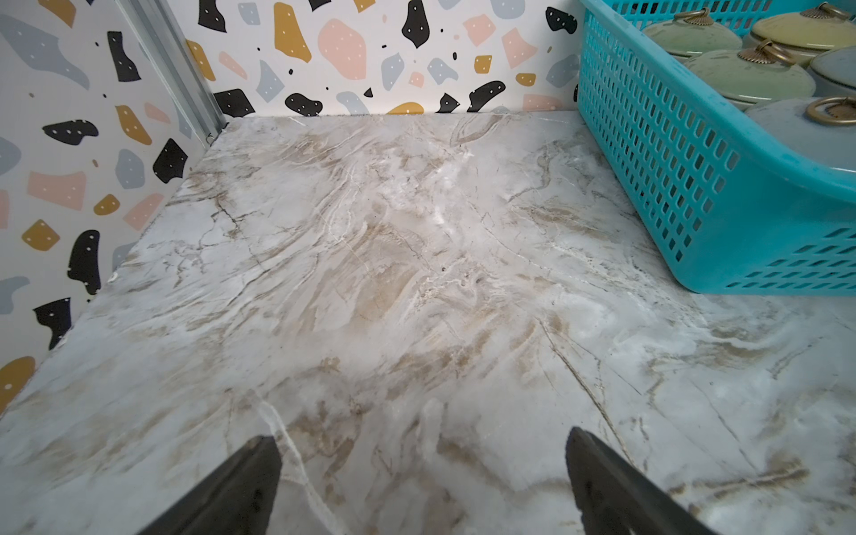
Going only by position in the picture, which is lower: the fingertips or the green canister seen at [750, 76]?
The fingertips

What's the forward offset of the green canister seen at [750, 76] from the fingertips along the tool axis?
17.1 centimetres

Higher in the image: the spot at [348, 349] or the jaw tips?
The spot at [348, 349]

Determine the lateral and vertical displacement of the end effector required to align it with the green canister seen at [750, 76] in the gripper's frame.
Right by 21.7 centimetres, up by 11.0 centimetres

